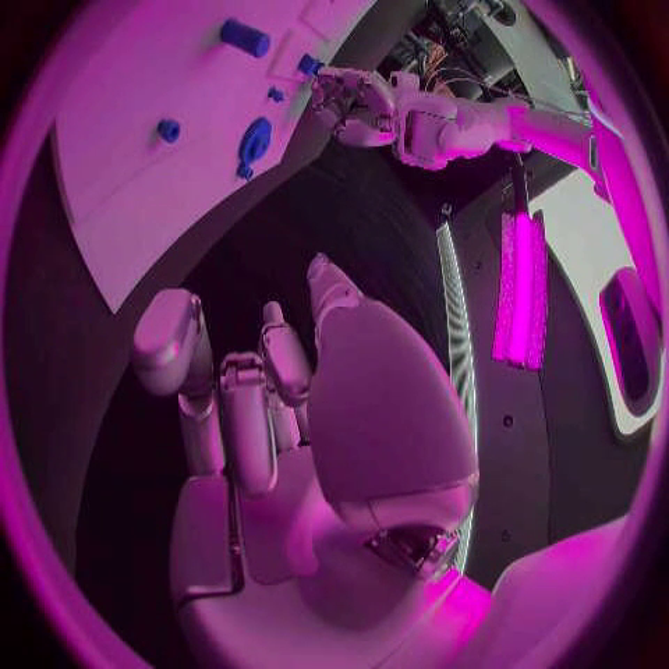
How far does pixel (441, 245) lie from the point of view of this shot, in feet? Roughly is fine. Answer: 7 feet.
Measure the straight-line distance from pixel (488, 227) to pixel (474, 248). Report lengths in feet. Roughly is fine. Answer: 1 foot.
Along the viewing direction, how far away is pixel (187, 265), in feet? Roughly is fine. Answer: 1 foot.
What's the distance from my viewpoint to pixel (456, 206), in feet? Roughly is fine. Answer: 7 feet.
